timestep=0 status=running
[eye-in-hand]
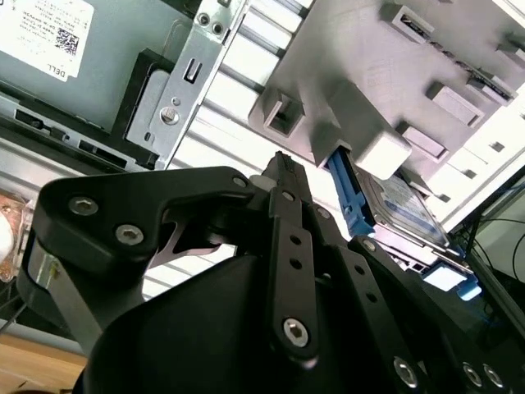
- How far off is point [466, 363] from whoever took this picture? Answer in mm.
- ~79 millimeters
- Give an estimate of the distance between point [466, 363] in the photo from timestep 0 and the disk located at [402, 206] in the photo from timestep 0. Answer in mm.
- ~208 millimeters
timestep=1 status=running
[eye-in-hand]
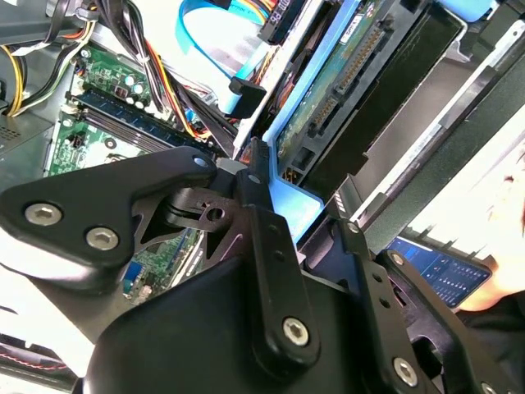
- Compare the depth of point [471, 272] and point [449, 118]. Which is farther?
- Point [471, 272]
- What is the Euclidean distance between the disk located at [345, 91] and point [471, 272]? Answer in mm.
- ~402 millimeters
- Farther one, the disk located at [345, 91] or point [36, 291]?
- The disk located at [345, 91]
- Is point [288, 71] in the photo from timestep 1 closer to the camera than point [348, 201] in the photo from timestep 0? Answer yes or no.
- Yes
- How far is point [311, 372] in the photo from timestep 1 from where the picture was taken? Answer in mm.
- ~64 millimeters
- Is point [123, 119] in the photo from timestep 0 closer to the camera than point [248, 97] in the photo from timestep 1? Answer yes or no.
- No
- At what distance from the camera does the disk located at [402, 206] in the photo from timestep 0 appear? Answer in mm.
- ~273 millimeters
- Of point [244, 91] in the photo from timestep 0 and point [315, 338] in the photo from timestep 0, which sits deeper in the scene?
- Point [244, 91] in the photo from timestep 0
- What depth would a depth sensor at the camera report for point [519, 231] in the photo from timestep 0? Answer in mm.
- ~1297 millimeters
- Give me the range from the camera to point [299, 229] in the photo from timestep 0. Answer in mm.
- ~101 millimeters
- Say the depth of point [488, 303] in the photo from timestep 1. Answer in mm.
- ~470 millimeters
